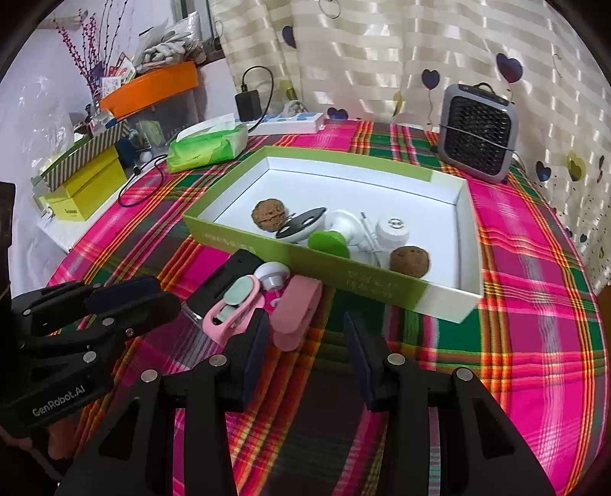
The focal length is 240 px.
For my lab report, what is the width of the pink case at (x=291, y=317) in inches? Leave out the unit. 0.9
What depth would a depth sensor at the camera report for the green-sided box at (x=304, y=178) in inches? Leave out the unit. 10.7
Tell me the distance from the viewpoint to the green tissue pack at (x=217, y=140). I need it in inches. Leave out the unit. 12.9
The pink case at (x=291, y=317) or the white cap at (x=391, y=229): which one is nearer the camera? pink case
